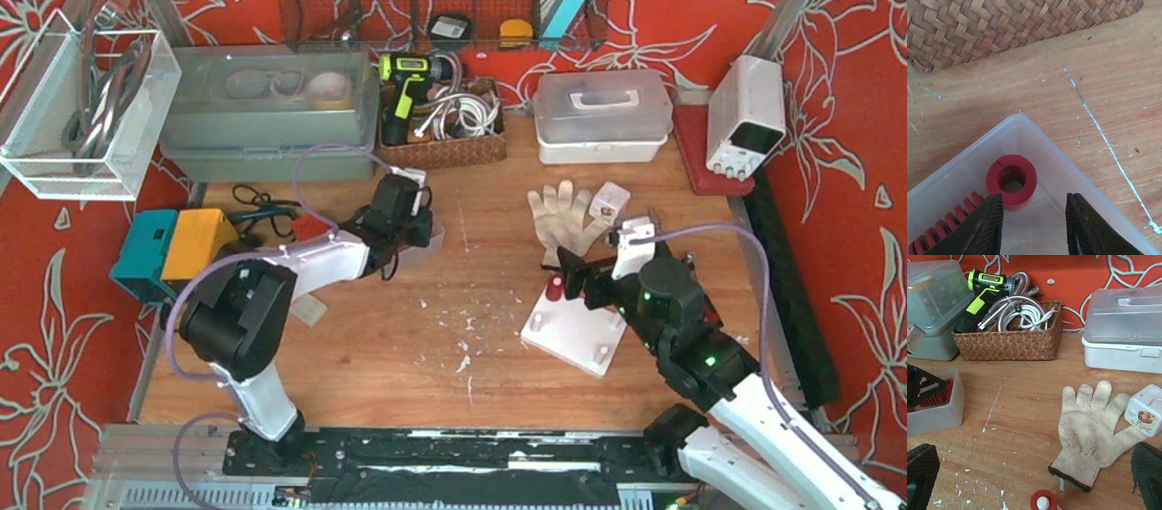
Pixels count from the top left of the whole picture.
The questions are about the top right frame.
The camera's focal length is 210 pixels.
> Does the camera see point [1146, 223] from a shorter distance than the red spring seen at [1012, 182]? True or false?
false
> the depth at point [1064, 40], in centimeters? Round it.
Close to 24 cm.
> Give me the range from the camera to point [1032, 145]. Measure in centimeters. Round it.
The depth is 12 cm.
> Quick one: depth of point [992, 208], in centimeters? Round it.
Roughly 8 cm.
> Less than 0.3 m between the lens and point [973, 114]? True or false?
true
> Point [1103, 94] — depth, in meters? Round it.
0.21 m.
